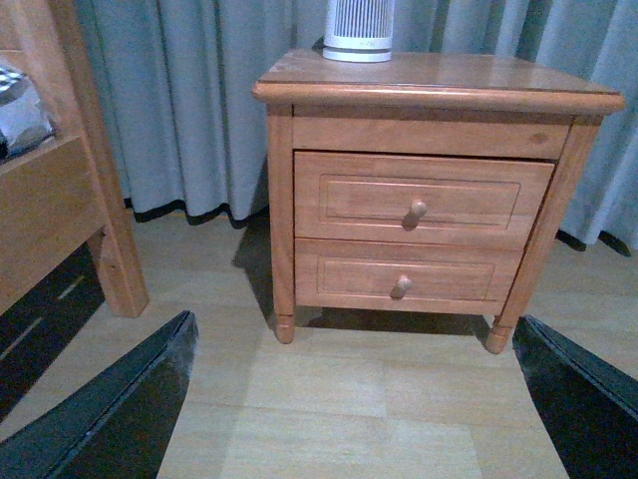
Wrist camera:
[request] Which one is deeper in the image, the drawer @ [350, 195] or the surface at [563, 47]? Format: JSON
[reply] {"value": "surface at [563, 47]"}
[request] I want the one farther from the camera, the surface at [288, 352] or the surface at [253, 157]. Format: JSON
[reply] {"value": "surface at [253, 157]"}
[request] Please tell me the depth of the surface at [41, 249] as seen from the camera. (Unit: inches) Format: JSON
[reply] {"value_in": 20.9}
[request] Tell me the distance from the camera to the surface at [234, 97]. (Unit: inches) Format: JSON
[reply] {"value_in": 35.5}
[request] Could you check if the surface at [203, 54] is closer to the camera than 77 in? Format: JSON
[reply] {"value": true}
